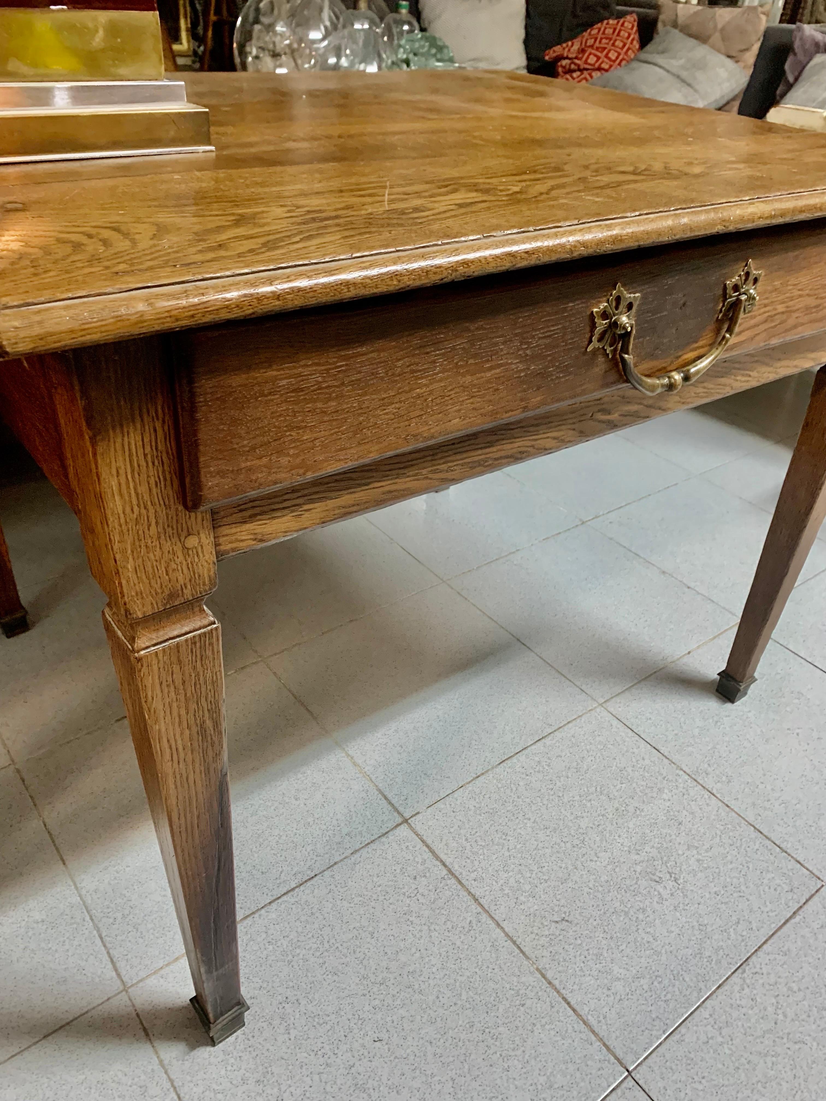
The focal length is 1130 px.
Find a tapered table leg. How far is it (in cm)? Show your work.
Position in the image: (162, 636)
Edge pixels: (107, 350), (228, 1033)
Span in the image = sqrt((228 - 107)^2 + (1033 - 350)^2) = 694 px
True span ≈ 65.5 cm
Depth = focal length * true span / span in the image = 1130 * 65.5 / 694 = 106.6 cm
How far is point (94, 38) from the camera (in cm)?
114.4
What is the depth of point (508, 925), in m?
1.511
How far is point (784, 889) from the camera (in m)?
1.583
